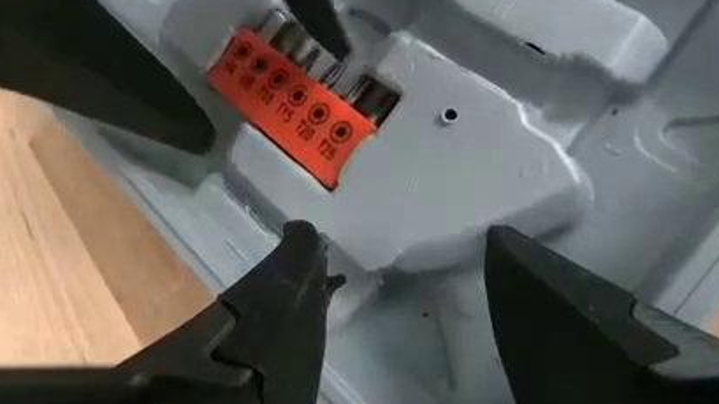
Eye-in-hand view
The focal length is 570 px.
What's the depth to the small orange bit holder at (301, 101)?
about 14 cm
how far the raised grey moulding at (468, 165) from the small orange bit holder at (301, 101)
about 4 cm
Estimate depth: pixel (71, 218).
about 18 cm
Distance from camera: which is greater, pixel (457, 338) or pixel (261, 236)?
pixel (261, 236)
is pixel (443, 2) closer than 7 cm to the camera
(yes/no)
no
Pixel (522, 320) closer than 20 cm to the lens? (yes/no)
yes
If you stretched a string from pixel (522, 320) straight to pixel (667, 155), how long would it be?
about 5 cm
